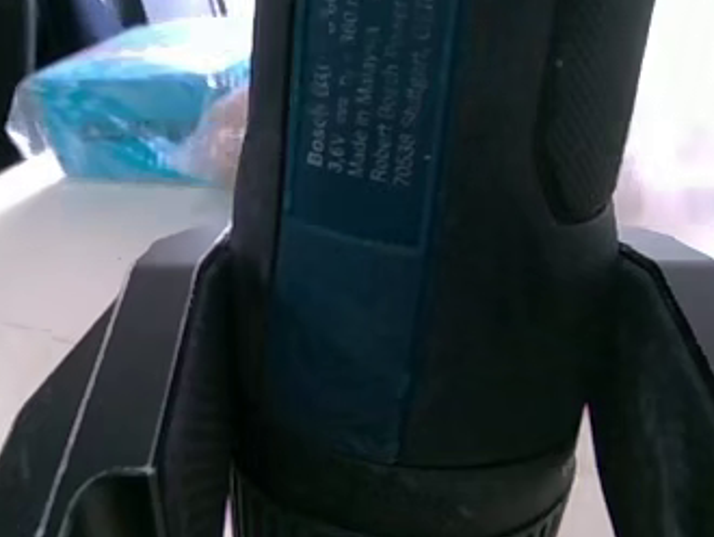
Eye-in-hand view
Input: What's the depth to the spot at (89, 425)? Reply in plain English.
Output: Along the camera's viewing axis, the spot at (89, 425) is 6.2 centimeters out.
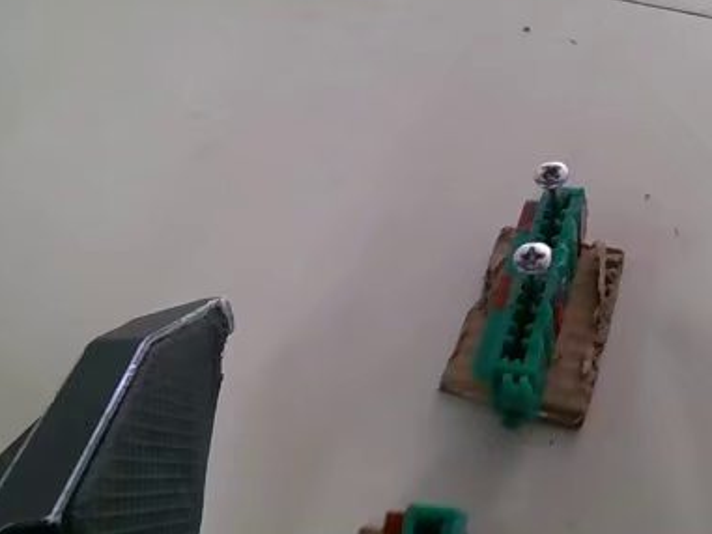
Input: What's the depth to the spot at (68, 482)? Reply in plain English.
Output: Along the camera's viewing axis, the spot at (68, 482) is 6.2 centimeters out.
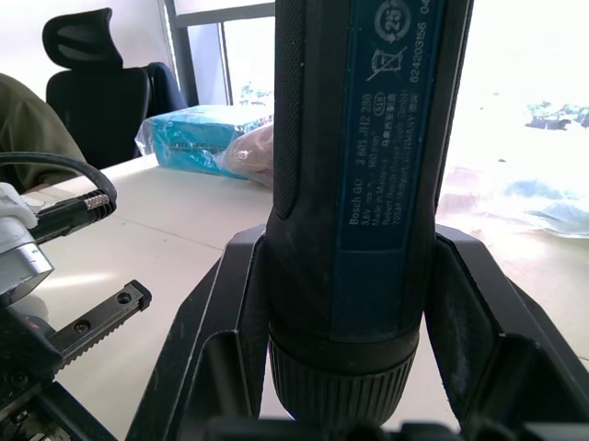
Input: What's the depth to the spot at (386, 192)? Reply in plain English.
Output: Along the camera's viewing axis, the spot at (386, 192) is 6.5 centimeters out.
